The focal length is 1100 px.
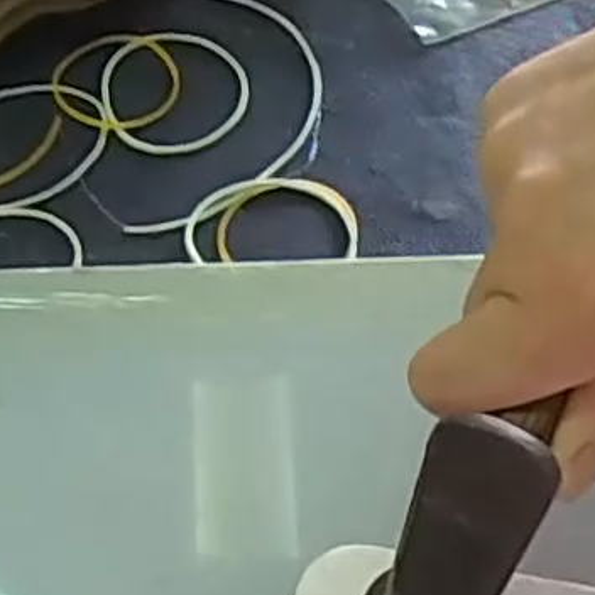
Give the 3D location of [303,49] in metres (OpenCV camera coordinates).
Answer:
(0.002, -0.087, 0.391)

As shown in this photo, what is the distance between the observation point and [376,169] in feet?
1.175

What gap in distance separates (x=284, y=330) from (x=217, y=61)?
0.131 m

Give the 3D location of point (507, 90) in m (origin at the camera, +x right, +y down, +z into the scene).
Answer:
(0.046, -0.045, 0.245)

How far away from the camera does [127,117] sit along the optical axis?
0.370 m

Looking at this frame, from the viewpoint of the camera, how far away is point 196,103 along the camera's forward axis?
37.5 centimetres

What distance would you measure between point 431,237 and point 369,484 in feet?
0.313

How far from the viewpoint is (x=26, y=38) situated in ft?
1.289

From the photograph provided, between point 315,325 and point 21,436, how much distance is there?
0.084 metres

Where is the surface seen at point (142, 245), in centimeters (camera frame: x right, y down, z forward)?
(-4.8, -1.6, 34.2)

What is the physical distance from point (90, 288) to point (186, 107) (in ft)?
0.316

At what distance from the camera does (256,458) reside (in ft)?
0.915

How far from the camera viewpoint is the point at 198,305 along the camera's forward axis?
0.991 ft

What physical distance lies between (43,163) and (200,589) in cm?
16.4

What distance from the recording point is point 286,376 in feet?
0.959

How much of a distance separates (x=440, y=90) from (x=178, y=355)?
0.477 feet

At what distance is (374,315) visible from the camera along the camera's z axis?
30.1 cm

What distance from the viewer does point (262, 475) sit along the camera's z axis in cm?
27.6
